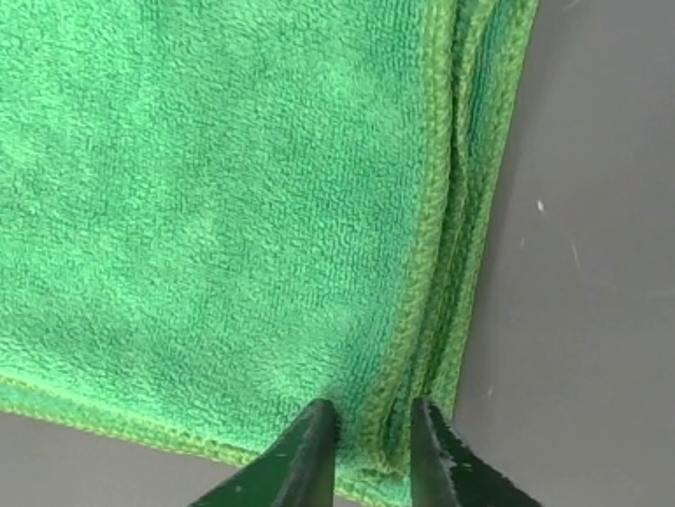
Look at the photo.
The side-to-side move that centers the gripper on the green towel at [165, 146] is 48mm to the left.
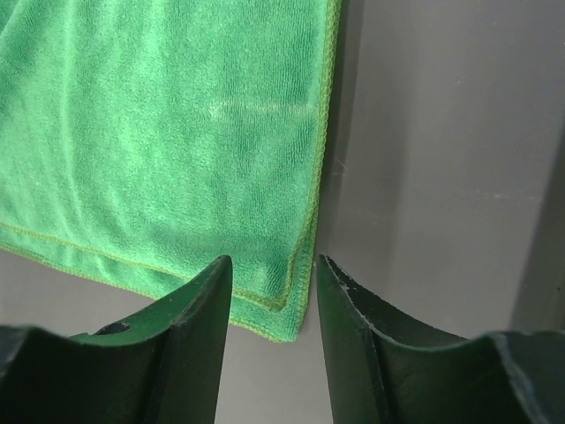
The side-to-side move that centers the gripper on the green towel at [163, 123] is 63mm to the left.
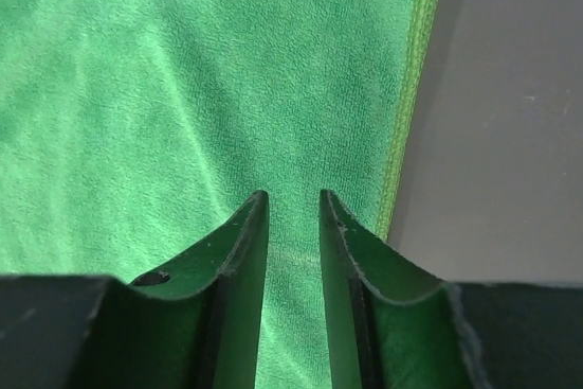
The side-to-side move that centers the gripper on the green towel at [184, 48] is 48mm to the left.
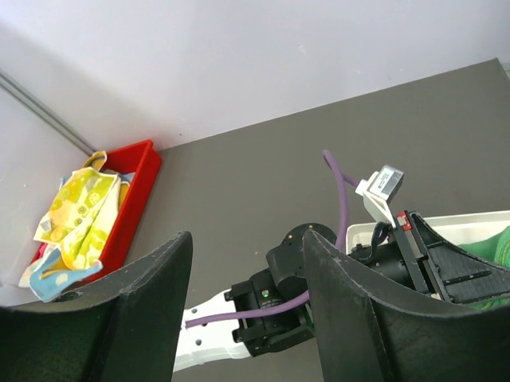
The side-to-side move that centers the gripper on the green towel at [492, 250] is 257mm to the right.
